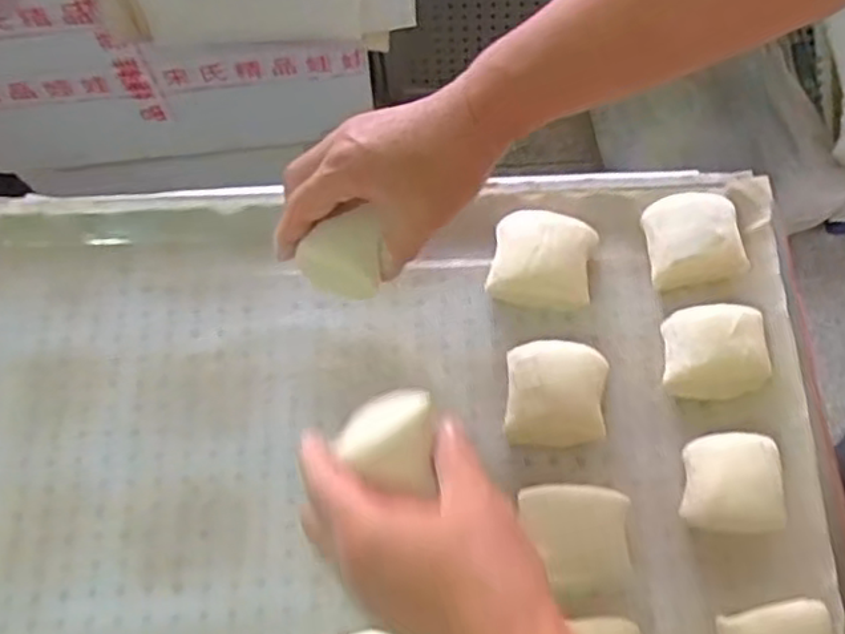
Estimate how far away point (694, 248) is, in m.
0.54
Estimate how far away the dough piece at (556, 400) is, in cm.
52.7
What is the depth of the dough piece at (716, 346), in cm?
53.7
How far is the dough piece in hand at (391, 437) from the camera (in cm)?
39.4
